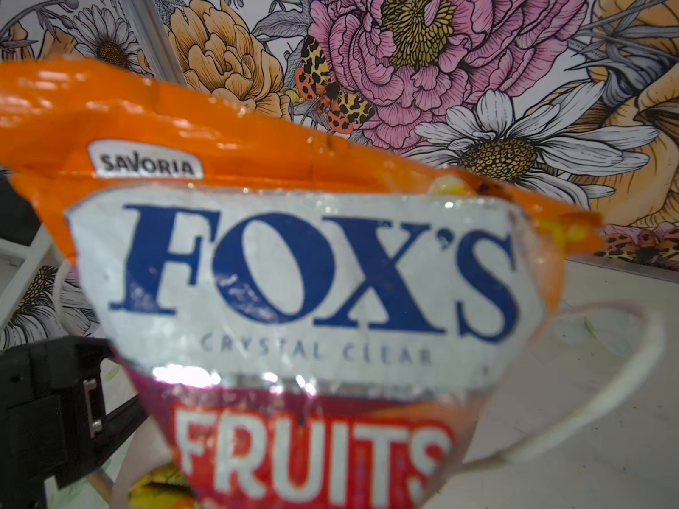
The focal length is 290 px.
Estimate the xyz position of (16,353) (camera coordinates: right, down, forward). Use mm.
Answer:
(-131, 37, 98)

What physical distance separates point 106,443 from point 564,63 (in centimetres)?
56.5

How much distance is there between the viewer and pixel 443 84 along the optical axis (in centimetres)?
45.2

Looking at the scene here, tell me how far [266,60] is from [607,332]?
0.67m

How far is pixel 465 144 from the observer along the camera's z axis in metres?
0.50

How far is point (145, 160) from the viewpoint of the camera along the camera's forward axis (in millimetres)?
59

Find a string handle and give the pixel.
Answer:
[633, 377]

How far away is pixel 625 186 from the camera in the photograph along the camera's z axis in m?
0.47

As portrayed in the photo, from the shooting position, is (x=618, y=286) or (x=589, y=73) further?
(x=618, y=286)

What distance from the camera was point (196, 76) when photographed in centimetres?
58.5

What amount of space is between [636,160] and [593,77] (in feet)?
0.42

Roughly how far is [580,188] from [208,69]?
684 mm

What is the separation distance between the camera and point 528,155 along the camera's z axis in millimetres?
478

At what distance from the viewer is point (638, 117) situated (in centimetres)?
41.0

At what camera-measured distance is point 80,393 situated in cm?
11.9

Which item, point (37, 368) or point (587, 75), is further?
point (587, 75)

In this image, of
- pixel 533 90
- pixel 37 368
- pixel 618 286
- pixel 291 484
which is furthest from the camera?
pixel 618 286

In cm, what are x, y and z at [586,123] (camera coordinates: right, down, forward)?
(32.1, -16.1, 43.0)
